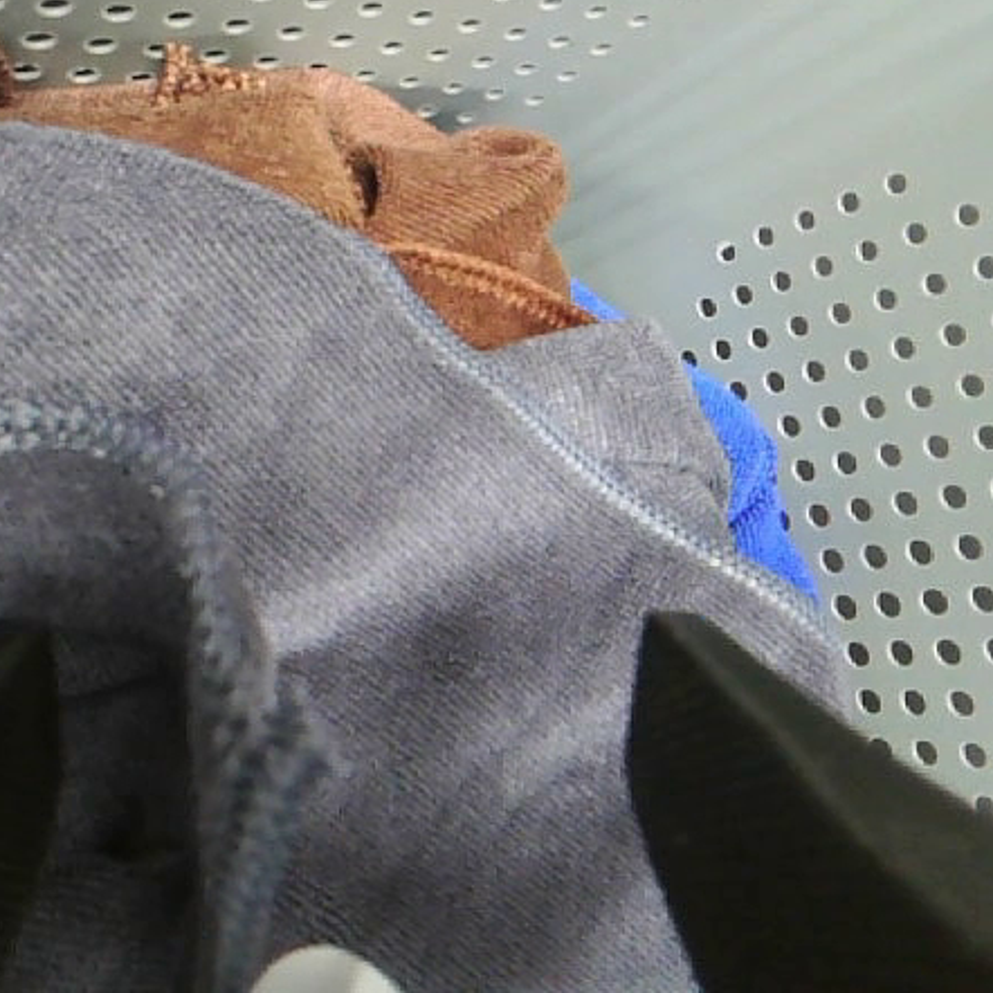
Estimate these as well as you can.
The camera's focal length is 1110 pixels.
Q: Would it be wrong to say the part of the grey perforated basket at pixel (908, 344) is in the left half of the picture?
A: yes
Q: Pushing it toward the image centre, which direction does the grey perforated basket at pixel (908, 344) go: left or right?
A: left
